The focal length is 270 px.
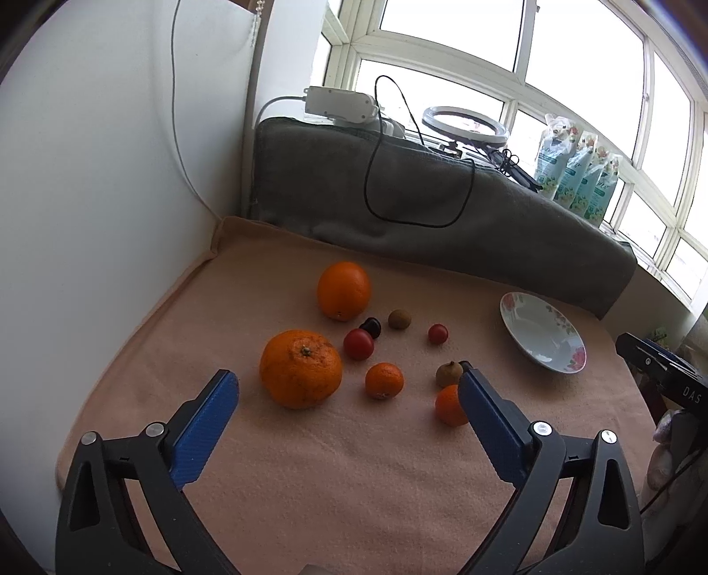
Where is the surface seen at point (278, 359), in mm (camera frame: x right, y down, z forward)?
(-57, 53, 211)

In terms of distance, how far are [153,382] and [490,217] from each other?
488 millimetres

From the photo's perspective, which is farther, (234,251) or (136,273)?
(234,251)

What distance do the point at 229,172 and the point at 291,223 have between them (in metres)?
0.138

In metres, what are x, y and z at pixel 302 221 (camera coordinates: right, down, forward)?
(-0.078, -0.122, 0.440)

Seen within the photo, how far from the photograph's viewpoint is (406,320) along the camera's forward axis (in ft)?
1.075

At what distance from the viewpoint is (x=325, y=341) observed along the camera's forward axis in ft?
0.781

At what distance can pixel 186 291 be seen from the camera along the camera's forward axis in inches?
12.19

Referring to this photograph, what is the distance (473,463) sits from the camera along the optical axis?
19.7cm

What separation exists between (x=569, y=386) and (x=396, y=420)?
0.952ft

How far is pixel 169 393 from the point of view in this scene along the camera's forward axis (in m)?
0.200

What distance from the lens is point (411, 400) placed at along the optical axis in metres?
0.254

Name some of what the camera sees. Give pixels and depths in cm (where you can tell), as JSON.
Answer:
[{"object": "dark cherry", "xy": [372, 326], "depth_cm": 30.9}, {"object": "white wall", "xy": [111, 199]}, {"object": "peach cloth", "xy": [310, 478], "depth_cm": 17.5}]

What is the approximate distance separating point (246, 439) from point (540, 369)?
382 mm

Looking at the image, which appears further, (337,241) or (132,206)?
(337,241)

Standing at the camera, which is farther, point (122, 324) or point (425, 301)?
point (425, 301)

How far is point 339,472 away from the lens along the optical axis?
18.3 cm

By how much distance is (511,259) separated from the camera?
1.351 ft
